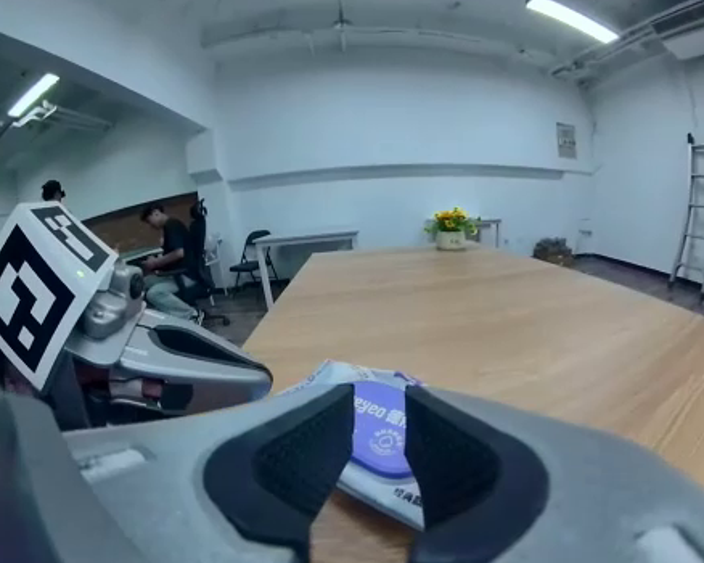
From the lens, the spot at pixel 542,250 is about 282 cm away.
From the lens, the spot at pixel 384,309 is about 44 cm away.
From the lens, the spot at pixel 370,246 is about 299 cm away.
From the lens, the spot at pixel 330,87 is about 236 cm away.
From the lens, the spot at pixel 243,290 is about 307 cm away.
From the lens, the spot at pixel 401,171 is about 272 cm away.
